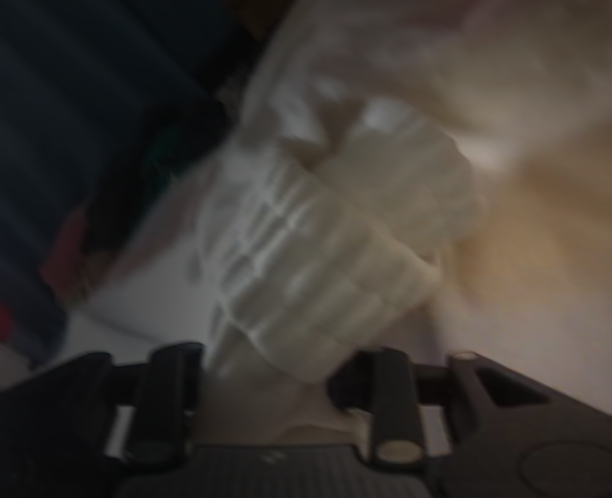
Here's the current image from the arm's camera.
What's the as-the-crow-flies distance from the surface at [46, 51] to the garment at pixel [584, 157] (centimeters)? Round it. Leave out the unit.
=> 161
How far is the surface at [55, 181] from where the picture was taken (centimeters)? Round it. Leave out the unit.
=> 131
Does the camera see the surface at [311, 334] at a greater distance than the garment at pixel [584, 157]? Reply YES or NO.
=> NO
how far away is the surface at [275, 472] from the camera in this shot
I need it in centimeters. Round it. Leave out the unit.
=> 6
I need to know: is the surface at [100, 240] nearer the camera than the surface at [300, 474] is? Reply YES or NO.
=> NO
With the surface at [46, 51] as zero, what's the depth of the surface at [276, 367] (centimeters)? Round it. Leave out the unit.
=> -110
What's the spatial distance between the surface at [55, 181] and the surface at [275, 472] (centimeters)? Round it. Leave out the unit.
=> 155
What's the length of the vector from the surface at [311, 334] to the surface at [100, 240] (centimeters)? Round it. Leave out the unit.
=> 117
